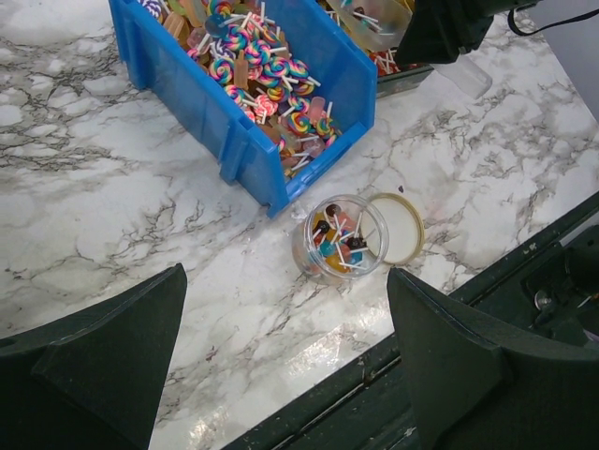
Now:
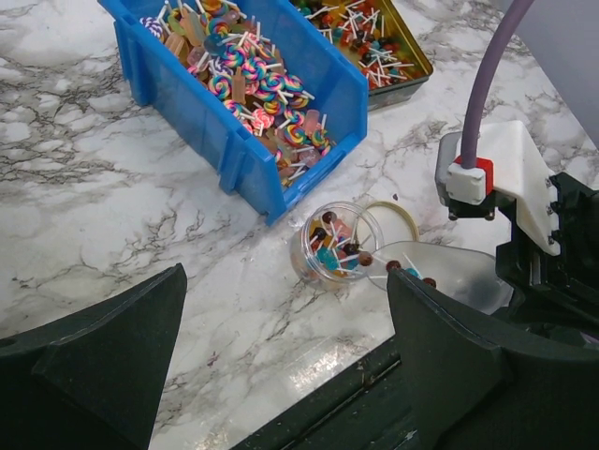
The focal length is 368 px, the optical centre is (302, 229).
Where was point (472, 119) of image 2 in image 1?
moved
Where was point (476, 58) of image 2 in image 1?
[489, 44]
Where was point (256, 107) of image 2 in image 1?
[259, 93]
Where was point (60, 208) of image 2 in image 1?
[54, 196]
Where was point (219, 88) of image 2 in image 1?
[220, 73]
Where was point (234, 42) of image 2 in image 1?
[237, 24]
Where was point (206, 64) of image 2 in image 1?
[207, 46]
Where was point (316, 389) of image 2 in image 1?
[316, 385]
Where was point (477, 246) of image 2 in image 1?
[483, 240]
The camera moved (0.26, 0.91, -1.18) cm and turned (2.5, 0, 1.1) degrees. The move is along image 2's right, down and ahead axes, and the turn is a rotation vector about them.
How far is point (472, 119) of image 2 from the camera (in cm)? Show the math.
In image 1: it moved, so can't triangulate
Depth ≈ 17.0 cm
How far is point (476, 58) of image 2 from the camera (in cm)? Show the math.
In image 1: (489, 44)
Lens distortion: small
Corrected for the turn = (489, 44) rotated by (-2.5, 0, -1.1) degrees = (482, 60)
Shift in x = 482 − 476 = 6 px, too small to triangulate
Depth ≈ 62.0 cm
